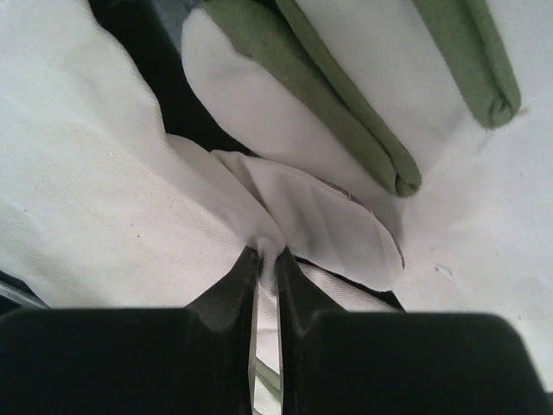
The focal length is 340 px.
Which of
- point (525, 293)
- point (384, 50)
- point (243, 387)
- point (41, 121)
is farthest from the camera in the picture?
point (525, 293)

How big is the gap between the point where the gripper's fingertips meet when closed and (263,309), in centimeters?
3.0

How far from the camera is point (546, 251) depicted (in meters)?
0.134

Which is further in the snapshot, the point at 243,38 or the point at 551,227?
the point at 551,227

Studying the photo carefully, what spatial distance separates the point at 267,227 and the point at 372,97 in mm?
61

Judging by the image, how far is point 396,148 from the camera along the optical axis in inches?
4.58

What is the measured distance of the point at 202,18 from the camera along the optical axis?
0.099 meters

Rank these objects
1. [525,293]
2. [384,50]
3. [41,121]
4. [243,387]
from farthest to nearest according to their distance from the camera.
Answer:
[525,293] → [41,121] → [384,50] → [243,387]

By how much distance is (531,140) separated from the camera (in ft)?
0.360

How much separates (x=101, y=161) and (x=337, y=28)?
9.7cm

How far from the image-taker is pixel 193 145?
124 mm

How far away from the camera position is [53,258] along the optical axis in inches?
6.49

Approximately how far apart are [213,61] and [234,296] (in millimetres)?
73

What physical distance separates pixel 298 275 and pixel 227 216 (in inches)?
1.75

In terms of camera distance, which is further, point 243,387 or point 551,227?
point 551,227

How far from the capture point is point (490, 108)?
10.4 centimetres

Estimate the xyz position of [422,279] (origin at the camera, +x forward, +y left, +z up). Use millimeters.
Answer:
(155, -70, -32)

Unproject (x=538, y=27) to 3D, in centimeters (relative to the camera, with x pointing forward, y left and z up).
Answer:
(9.2, -7.4, 5.0)

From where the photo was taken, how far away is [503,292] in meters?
0.153

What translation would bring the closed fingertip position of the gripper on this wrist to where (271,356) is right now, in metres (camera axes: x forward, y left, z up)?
(0.041, -0.002, -0.064)

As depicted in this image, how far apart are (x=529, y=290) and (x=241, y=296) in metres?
0.138

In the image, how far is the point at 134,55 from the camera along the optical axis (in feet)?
0.352

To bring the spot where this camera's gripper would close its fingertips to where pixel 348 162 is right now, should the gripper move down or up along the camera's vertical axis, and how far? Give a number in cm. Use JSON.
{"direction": "up", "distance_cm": 3.6}

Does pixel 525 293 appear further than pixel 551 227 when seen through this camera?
Yes

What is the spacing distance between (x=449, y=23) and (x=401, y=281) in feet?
0.348

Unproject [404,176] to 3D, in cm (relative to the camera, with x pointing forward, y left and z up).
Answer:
(12.2, -4.9, 1.2)

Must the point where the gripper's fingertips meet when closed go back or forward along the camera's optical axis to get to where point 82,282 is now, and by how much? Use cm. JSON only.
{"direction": "forward", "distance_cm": 2.5}
